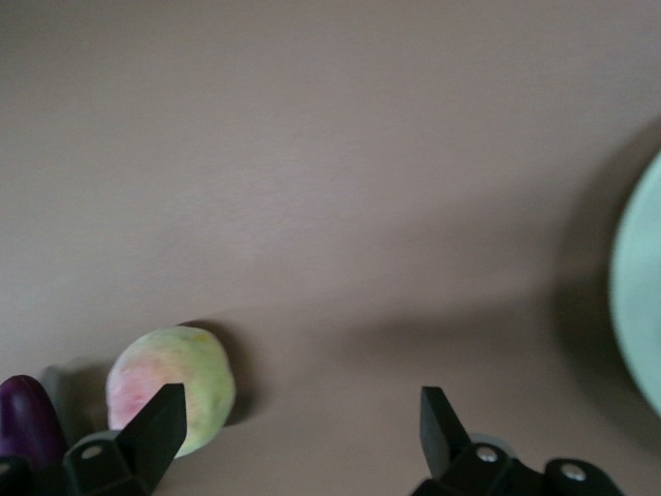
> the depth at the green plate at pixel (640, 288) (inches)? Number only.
8.3
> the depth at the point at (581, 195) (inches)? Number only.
8.9
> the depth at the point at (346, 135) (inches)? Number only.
9.9
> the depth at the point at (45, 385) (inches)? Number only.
12.5
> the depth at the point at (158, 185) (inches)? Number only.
11.0
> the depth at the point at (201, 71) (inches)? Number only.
10.4
